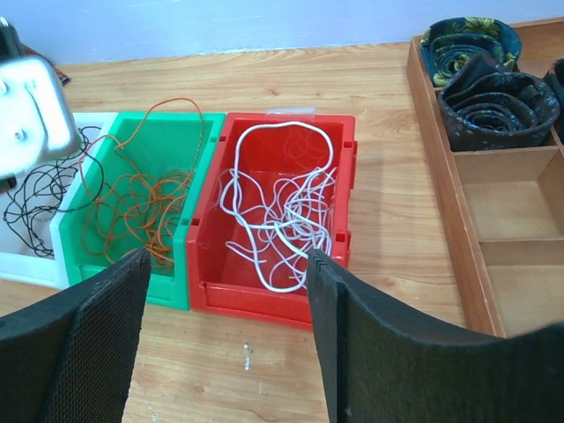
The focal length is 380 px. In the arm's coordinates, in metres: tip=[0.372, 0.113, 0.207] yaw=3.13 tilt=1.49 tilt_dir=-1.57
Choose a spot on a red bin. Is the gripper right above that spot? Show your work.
Red bin: pixel (288, 120)
Spot straight below the gripper: (284, 370)
Error right in the image ≈ 0.025 m
Error up in the image ≈ 0.195 m
Image right, in the arm's axes = (cos(yaw), sin(yaw)) = (cos(3.13), sin(3.13)) = (-1.000, 0.012)
Image up, in the arm's axes = (-sin(yaw), cos(yaw)) = (-0.012, -1.000)
Move = error right × image right + error up × image up = 0.025 × (-1.000, 0.012) + 0.195 × (-0.012, -1.000) = (-0.027, -0.195) m
Goal = tip + move = (0.372, 0.113) + (-0.027, -0.195) = (0.345, -0.082) m
Distance to move = √((-0.027)² + (-0.195)²) = 0.197 m
Lined up (within 0.02 m)? 0.197 ≥ 0.02, so no
